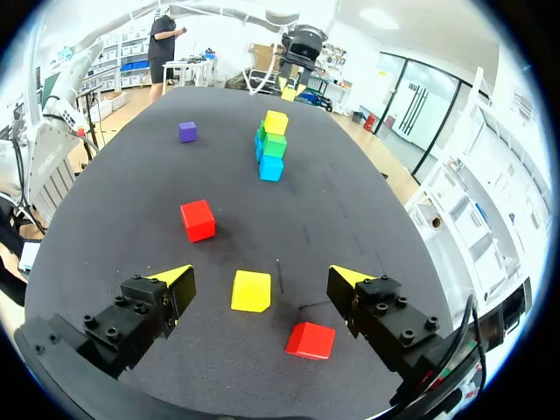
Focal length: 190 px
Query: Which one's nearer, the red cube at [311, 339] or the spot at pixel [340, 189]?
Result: the red cube at [311, 339]
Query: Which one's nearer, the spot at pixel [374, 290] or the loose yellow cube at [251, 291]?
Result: the spot at pixel [374, 290]
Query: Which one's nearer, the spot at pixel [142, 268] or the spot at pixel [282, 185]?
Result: the spot at pixel [142, 268]
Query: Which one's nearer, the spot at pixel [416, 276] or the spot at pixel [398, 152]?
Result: the spot at pixel [416, 276]
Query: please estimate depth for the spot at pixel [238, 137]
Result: 367 millimetres
